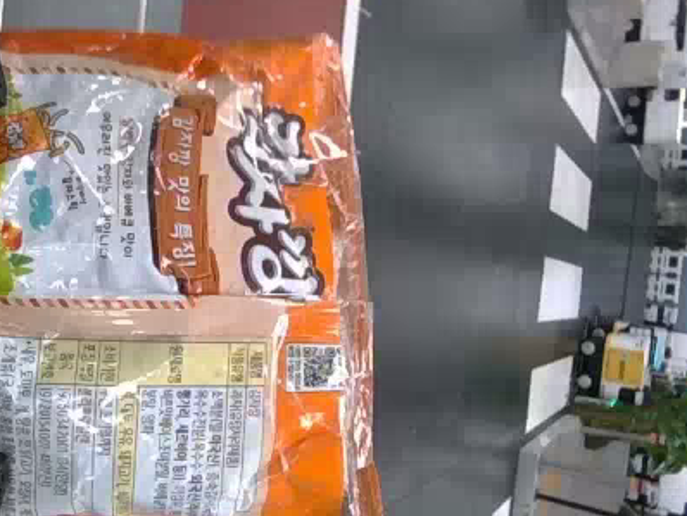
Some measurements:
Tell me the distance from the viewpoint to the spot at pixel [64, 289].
around 161 millimeters
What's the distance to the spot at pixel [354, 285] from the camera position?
around 197 millimeters
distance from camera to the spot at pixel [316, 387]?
around 178 millimeters
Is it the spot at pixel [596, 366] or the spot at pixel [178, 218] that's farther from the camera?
the spot at pixel [596, 366]
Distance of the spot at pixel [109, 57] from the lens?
around 181 millimeters
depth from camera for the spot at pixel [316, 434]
around 178 millimeters
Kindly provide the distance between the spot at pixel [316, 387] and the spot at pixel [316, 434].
around 12 millimeters
